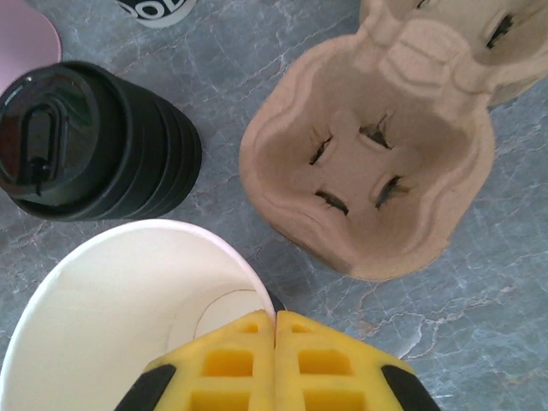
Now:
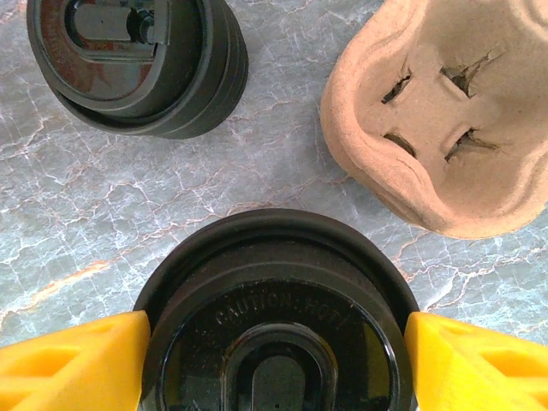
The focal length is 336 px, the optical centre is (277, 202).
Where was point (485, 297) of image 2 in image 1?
[459, 345]
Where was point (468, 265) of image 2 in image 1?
[435, 311]
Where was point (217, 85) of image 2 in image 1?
[164, 168]
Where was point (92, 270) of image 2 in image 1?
hidden
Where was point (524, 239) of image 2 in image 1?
[490, 278]
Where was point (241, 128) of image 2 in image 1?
[203, 201]
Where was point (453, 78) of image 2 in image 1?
[374, 134]
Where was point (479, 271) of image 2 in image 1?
[448, 316]
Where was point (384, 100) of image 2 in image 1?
[311, 162]
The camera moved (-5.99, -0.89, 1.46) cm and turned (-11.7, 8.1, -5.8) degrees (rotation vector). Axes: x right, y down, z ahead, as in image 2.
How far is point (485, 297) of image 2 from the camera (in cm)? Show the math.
Match in image 1: (459, 345)
Lens distortion: small
With the camera's turn undone = (459, 345) rotated by (11.7, -8.1, 5.8) degrees = (382, 277)
Parallax in x = 382 - 485 = -103 px
Pixels from centre = 382 - 277 = 105 px
Depth = (focal length × move right - pixels from centre × move ahead) / parallax = (336 × (-5.99) - 105 × 1.46) / (-103) = (-2012.64 - 153.3) / (-103) = -2165.94 / (-103) = 21.0 cm
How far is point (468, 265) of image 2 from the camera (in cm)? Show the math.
Match in image 1: (435, 311)
Lens distortion: small
With the camera's turn undone = (435, 311) rotated by (11.7, -8.1, 5.8) degrees = (367, 247)
Parallax in x = 367 - 468 = -101 px
Pixels from centre = 367 - 277 = 90 px
Depth = (focal length × move right - pixels from centre × move ahead) / parallax = (336 × (-5.99) - 90 × 1.46) / (-101) = (-2012.64 - 131.4) / (-101) = -2144.04 / (-101) = 21.2 cm
